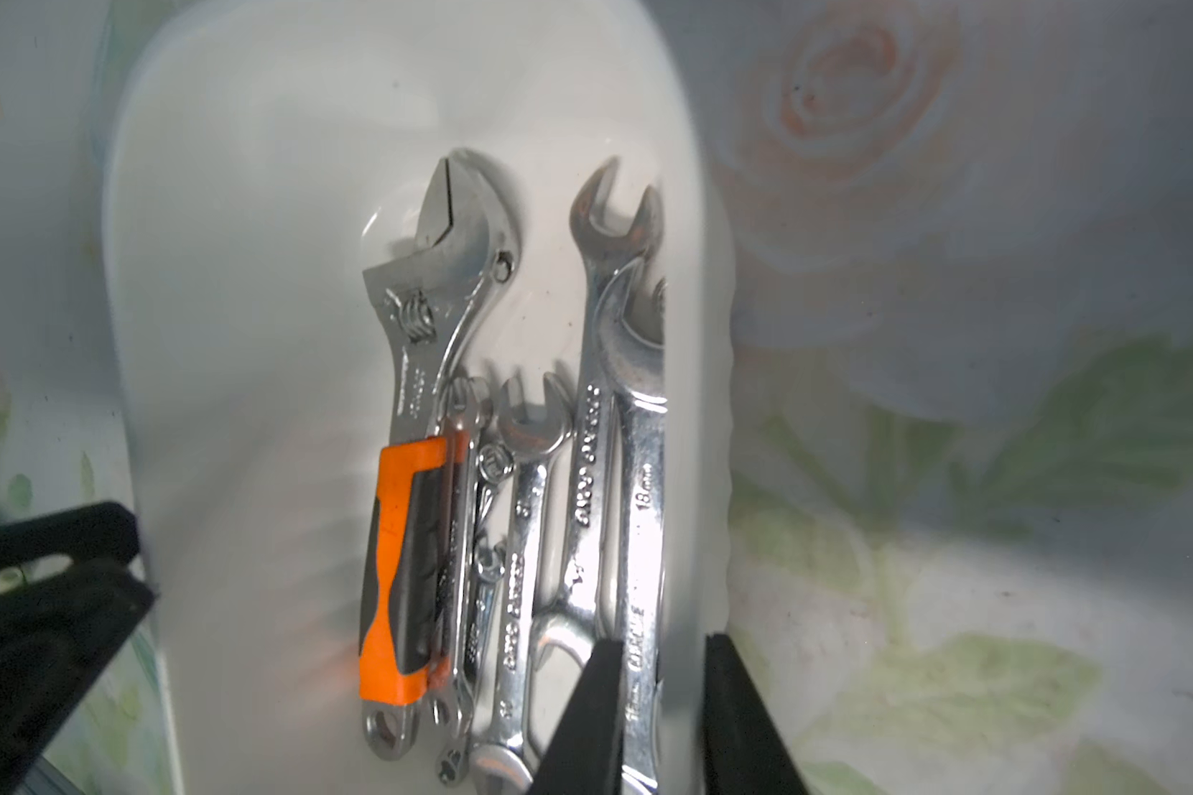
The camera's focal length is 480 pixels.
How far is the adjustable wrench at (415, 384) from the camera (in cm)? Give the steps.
True size ~ 16.7 cm
Edges: (359, 651), (464, 155)
Size in pixels = sqrt((464 - 359)**2 + (651 - 155)**2) = 507 px
Depth = focal length * true size / size in pixels = 480 * 16.7 / 507 = 15.8 cm
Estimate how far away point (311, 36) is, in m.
0.114
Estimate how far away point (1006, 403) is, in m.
0.109
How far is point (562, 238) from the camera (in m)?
0.145
